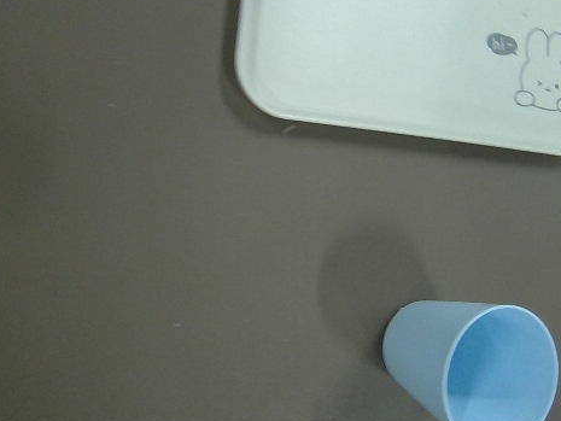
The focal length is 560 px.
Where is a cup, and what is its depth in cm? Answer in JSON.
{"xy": [478, 362], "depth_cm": 34.3}
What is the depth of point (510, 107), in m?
0.407
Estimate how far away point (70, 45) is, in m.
0.299
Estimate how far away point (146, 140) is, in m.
0.310
